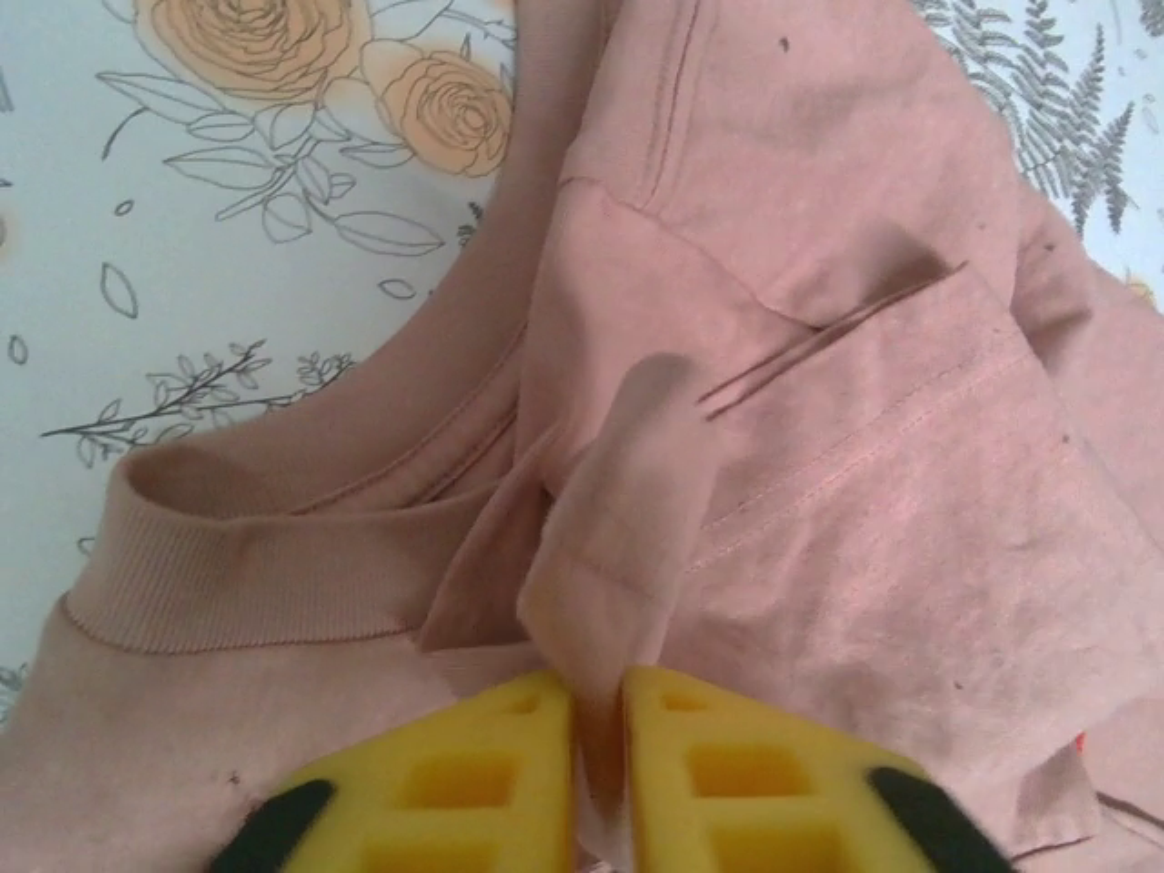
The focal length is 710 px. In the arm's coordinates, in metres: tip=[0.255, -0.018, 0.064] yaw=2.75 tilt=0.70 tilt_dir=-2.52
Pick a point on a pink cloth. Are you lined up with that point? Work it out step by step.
Pink cloth: pixel (773, 408)
Going straight down, the gripper lands at: (601, 696)
Offset right in the image ≈ 0.054 m
Offset up in the image ≈ 0.046 m
Image right, in the arm's axes = (cos(yaw), sin(yaw)) = (cos(2.75), sin(2.75)) = (-0.924, 0.382)
Image up, in the arm's axes = (-sin(yaw), cos(yaw)) = (-0.382, -0.924)
Move = offset right · image right + offset up · image up = 0.054 · (-0.924, 0.382) + 0.046 · (-0.382, -0.924) = (-0.067, -0.022) m
Goal = tip + move = (0.255, -0.018) + (-0.067, -0.022) = (0.188, -0.040) m
Length of the move = √((-0.067)² + (-0.022)²) = 0.071 m
Lined up (within 0.02 m)? 0.071 ≥ 0.02, so no
